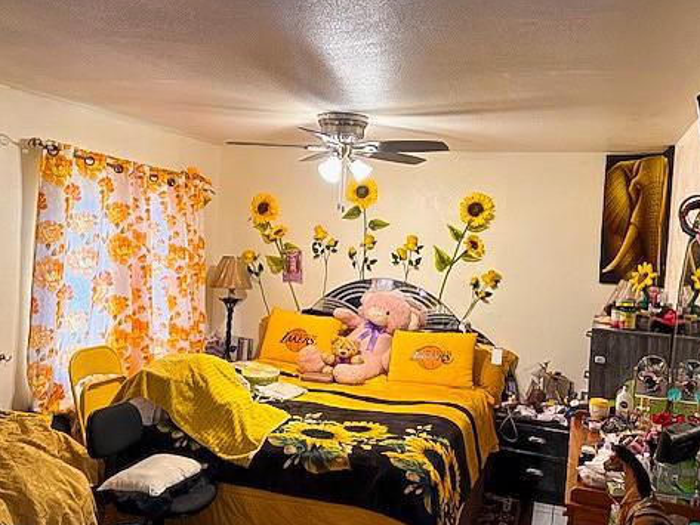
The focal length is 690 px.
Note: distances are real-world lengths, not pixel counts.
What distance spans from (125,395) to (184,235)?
1.78 metres

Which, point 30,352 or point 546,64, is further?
point 30,352

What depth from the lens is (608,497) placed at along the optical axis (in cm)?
214

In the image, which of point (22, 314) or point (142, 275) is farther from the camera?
point (142, 275)

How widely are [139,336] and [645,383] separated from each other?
3030 mm

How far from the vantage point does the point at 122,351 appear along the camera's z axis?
4.31m

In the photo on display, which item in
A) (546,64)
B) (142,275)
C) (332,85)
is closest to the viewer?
(546,64)

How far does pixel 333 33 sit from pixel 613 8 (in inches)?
32.7

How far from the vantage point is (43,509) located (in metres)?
2.35

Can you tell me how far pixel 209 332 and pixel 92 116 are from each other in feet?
6.74

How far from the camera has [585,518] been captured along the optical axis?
2.16 meters

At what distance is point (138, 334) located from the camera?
14.5 ft

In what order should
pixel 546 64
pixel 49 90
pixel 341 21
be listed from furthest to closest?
pixel 49 90 > pixel 546 64 > pixel 341 21

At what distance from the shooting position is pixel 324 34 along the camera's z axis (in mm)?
2199

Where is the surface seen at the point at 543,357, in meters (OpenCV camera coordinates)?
(1.34, 0.66, 4.75)

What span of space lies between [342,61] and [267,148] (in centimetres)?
293

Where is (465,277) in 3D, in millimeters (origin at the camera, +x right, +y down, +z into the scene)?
(826, 106, 4909)

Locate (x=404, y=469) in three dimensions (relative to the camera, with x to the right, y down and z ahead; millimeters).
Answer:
(233, 883, 2916)

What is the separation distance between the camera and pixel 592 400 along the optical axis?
11.1 ft

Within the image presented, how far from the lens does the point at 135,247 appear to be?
14.4 ft

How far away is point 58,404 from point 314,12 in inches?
110

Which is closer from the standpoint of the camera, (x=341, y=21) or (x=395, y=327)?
(x=341, y=21)

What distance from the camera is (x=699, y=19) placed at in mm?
1884
